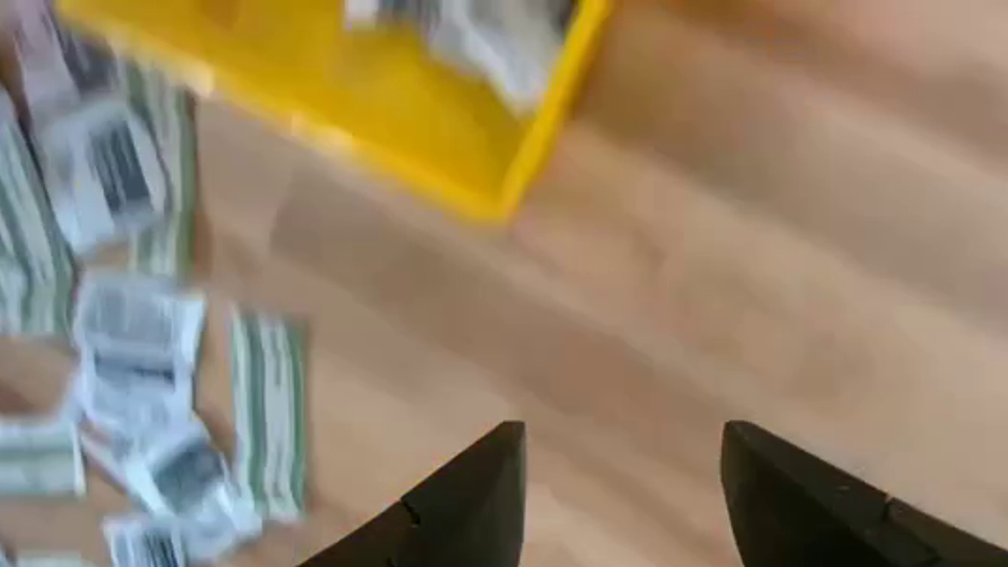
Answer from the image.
To put the green-striped packet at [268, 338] at the yellow basket at [351, 85], which way in the frame must it move? Answer with up or down. -> Up
Move the green-striped packet, not the camera: which way, horizontally, gets it centred in the image? -> Right
hey, quick one: which side does the yellow basket at [351, 85] need to scoot toward to be centred horizontally in the picture? -> Right
